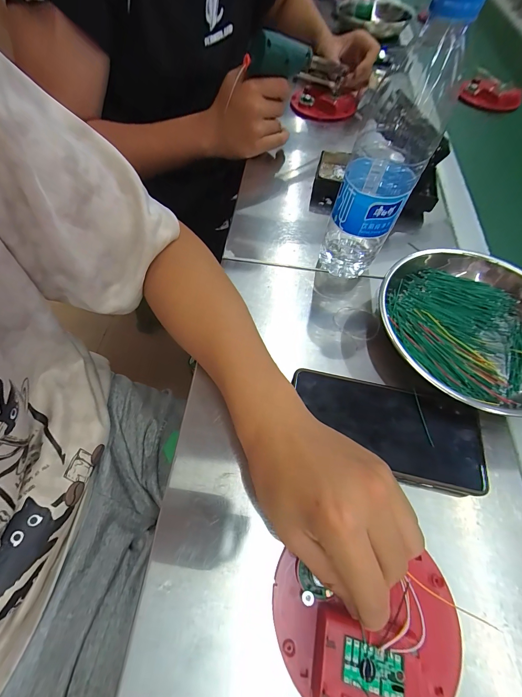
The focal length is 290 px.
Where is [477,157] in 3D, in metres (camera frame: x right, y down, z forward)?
(0.586, -0.518, 0.868)

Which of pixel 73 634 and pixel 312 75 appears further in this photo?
pixel 312 75

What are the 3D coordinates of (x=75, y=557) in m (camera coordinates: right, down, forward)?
(-0.192, 0.216, 0.282)

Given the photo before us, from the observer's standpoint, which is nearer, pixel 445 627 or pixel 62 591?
pixel 445 627

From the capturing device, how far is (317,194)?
44.2 centimetres

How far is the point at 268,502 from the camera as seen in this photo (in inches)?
7.50

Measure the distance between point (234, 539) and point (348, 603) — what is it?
322 mm

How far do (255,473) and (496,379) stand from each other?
0.872 feet

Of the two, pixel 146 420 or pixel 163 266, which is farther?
pixel 146 420

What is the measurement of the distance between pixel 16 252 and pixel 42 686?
0.378m

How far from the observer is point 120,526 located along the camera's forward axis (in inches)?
12.42

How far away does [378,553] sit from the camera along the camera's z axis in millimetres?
158

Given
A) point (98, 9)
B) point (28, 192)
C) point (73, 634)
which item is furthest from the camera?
point (98, 9)

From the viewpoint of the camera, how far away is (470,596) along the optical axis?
218 mm

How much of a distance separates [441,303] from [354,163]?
176mm

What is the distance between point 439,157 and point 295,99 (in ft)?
1.117

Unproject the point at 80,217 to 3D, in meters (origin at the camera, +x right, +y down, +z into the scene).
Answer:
(-0.143, -0.102, 0.224)

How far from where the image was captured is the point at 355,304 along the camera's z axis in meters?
0.394

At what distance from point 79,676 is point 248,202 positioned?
2.409 ft

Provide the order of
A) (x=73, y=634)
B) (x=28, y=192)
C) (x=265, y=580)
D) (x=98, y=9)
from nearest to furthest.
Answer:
(x=28, y=192) < (x=73, y=634) < (x=265, y=580) < (x=98, y=9)

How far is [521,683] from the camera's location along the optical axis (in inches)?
7.79

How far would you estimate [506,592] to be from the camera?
222mm

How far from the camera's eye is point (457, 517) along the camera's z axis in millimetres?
239
